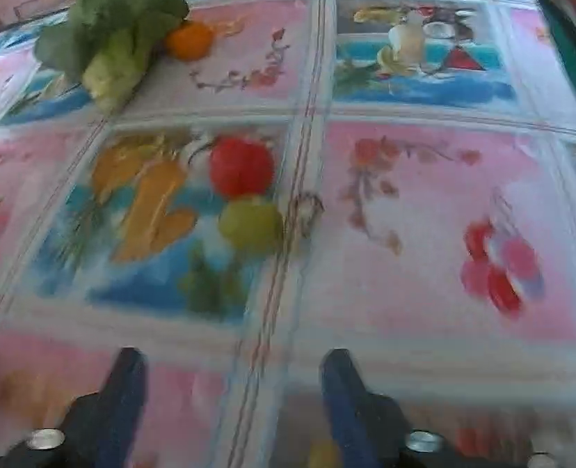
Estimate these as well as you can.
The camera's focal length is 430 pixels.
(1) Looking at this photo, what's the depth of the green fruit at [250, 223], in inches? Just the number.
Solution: 6.8
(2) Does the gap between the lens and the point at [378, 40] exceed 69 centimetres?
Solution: No.
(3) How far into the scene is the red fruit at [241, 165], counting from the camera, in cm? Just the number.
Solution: 19.1
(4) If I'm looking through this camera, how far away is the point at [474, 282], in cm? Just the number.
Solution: 16.7
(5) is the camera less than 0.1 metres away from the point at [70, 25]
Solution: No.
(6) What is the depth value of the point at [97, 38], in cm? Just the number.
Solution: 25.4
